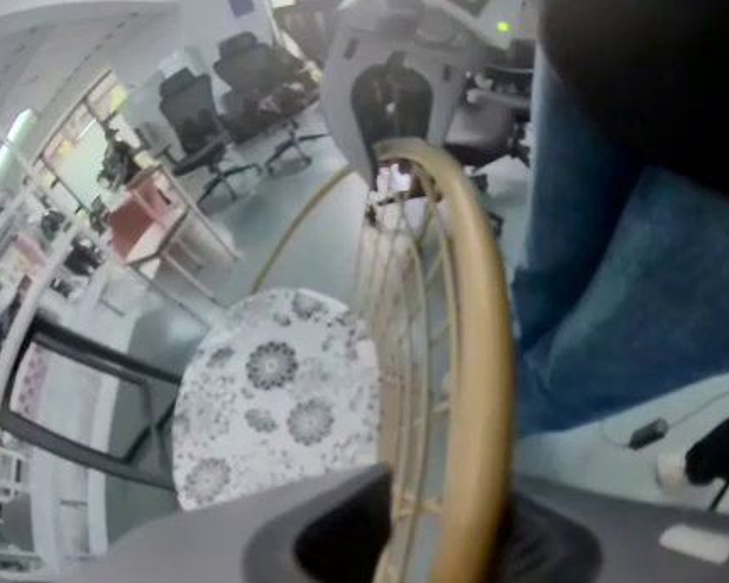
If you measured straight from point (x=205, y=397) to point (x=526, y=179) with a ruler, what would you get, in feet? Roughly is fine.
5 feet.

If you measured straight from point (x=313, y=176) to point (x=491, y=475) with a ruler, what would you get, in feet? Roughly is fine.
7 feet.

What distance is point (x=526, y=179) from the camera at, in feet? Roughly is fine.
4 feet.

